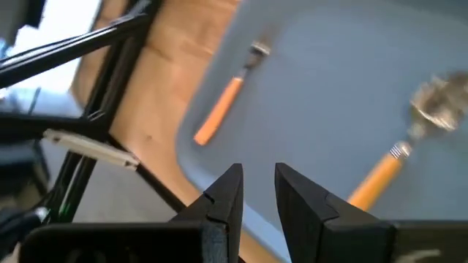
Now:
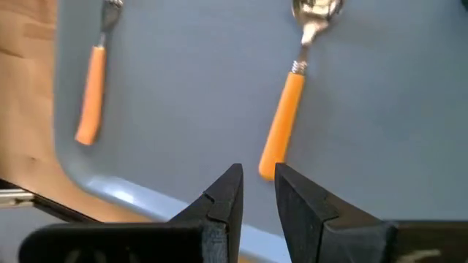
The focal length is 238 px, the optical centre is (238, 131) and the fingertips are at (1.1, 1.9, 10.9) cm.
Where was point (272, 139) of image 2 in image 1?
[355, 200]
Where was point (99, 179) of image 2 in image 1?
[201, 173]
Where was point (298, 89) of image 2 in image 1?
[392, 170]
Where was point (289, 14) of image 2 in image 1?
[406, 110]
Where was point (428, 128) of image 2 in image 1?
out of view
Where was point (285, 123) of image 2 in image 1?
[370, 192]
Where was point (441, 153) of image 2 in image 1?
out of view
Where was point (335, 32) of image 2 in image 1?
[440, 138]
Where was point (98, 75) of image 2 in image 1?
[229, 97]
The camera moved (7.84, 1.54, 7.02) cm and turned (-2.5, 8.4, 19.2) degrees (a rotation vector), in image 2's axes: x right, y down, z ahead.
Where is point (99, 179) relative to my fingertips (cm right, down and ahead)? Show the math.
Same point in image 1: (201, 173)
Lens distortion: small
With the camera's turn undone = (201, 173) rotated by (2.5, -8.4, -19.2) degrees = (180, 180)
Shift in x = 180 - 99 = 81 px
Pixels from centre = 180 - 238 = -58 px
Depth = (focal length * move right - pixels from centre * move ahead) / shift = (238 * 7.84 - (-58) * 7.02) / 81 = (1865.92 - (-407.16)) / 81 = 2273.08 / 81 = 28.1 cm
Right of the camera ≈ -16.6 cm
Down from the camera ≈ 5.7 cm
From the fingertips = (right, down, depth) - fingertips = (-16.6, 5.7, 28.1) - (1.1, 1.9, 10.9) = (-17.7, 3.8, 17.2) cm
Between the fingers? no
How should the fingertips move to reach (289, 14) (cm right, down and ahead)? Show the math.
Same point in image 1: (406, 110)
Lens distortion: small
With the camera's turn undone = (406, 110) rotated by (2.5, -8.4, -19.2) degrees = (344, 57)
Shift in x = 344 - 289 = 55 px
Pixels from centre = 344 - 238 = 106 px
Depth = (focal length * move right - pixels from centre * move ahead) / shift = (238 * 7.84 - 106 * 7.02) / 55 = (1865.92 - 744.12) / 55 = 1121.8 / 55 = 20.4 cm
Right of the camera ≈ 4.5 cm
Down from the camera ≈ -10.2 cm
From the fingertips = (right, down, depth) - fingertips = (4.5, -10.2, 20.4) - (1.1, 1.9, 10.9) = (3.4, -12.1, 9.5) cm
Between the fingers? no
